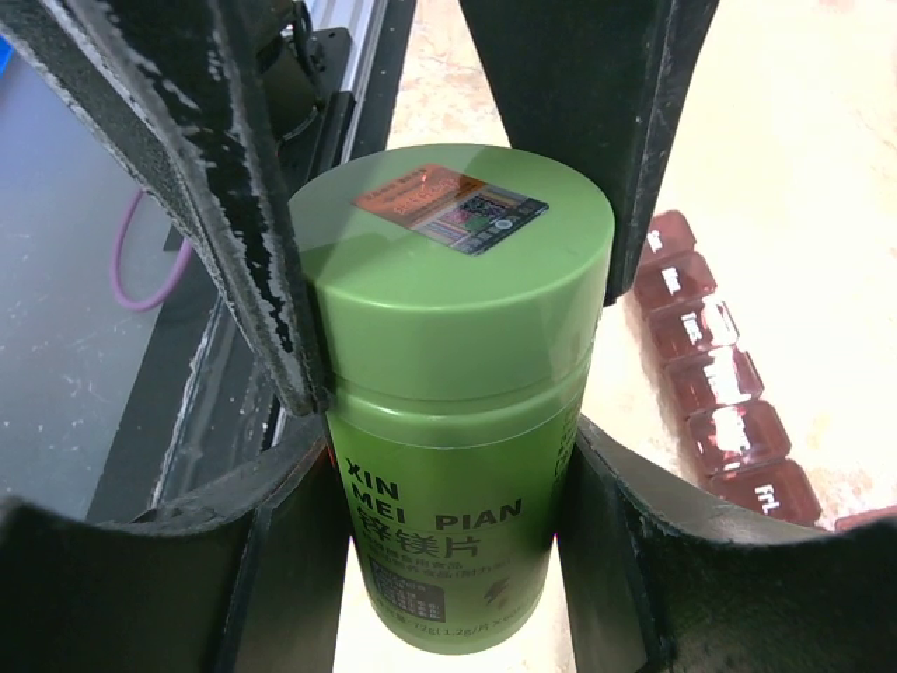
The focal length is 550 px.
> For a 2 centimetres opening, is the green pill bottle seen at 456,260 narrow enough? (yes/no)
No.
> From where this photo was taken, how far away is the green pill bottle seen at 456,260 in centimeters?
Approximately 7.1 centimetres.
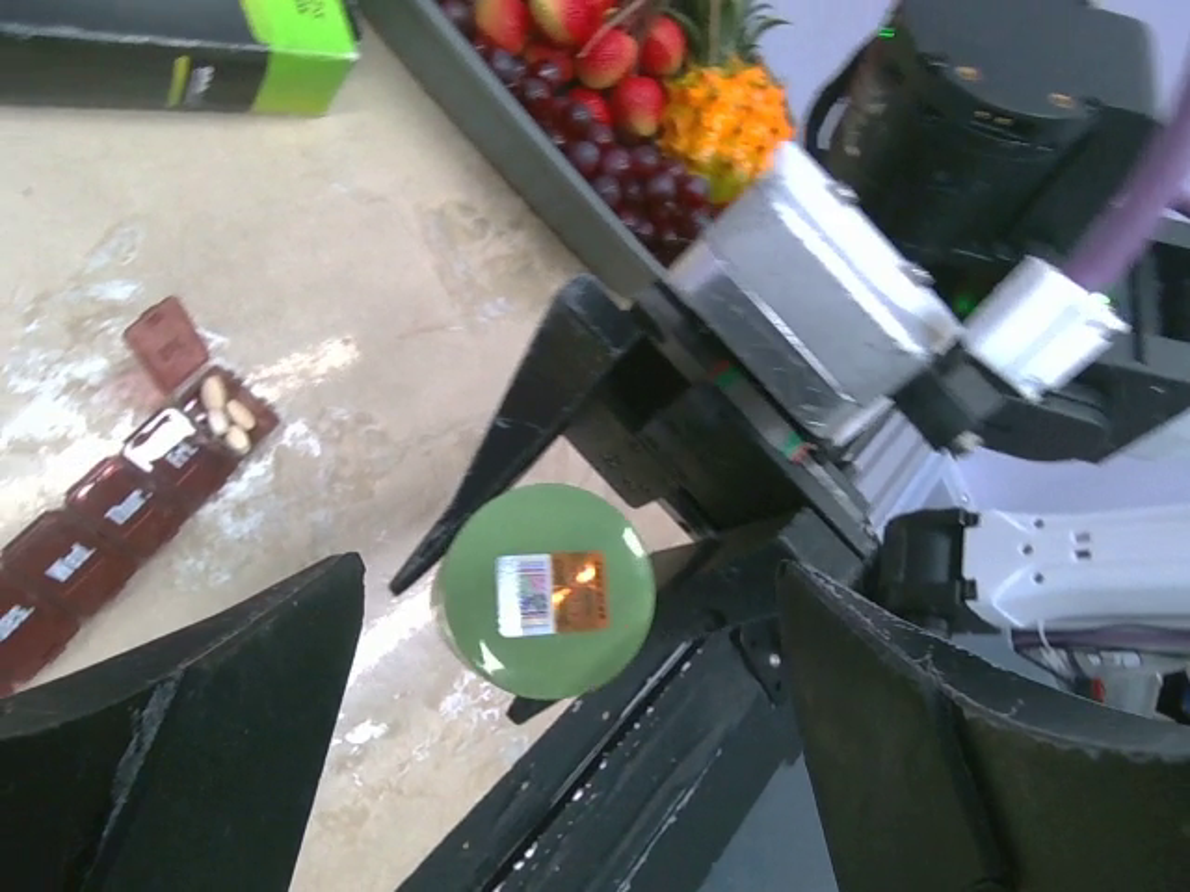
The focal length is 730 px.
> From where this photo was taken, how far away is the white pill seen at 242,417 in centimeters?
Approximately 32.8 centimetres.
